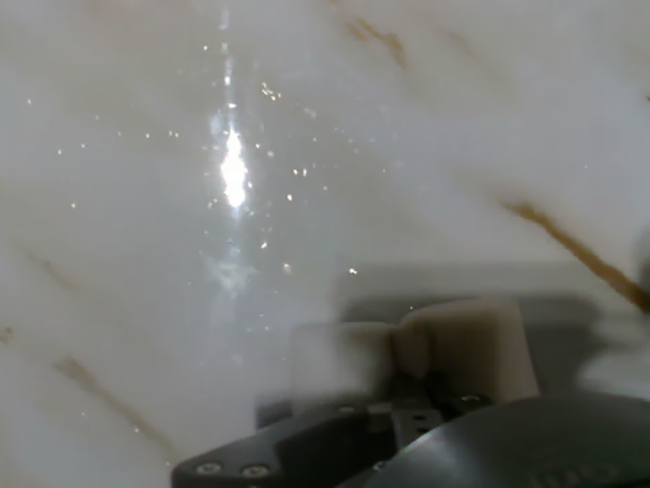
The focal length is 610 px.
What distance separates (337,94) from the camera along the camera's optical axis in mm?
227

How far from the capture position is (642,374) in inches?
9.14

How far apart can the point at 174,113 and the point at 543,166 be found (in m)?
0.138

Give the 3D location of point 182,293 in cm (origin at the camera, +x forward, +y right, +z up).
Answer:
(22.6, -5.3, -1.8)

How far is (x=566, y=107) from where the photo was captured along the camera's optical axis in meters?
0.229

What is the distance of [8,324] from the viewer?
0.225 m

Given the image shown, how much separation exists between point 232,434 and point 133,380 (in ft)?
0.137

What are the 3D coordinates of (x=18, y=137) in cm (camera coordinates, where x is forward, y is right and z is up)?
(22.4, -11.2, 3.9)

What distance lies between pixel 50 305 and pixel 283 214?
0.092 meters

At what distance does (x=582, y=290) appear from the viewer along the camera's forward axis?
0.757 ft

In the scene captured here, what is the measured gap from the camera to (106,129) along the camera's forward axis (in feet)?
0.738

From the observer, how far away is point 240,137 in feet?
0.742

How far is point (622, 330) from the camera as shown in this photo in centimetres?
23.2

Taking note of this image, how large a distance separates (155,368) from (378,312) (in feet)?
0.280

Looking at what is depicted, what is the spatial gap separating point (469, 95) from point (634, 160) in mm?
66

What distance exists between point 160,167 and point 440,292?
0.374 feet

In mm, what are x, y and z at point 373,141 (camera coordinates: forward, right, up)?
(228, 18, 38)

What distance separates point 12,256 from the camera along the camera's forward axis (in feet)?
0.736
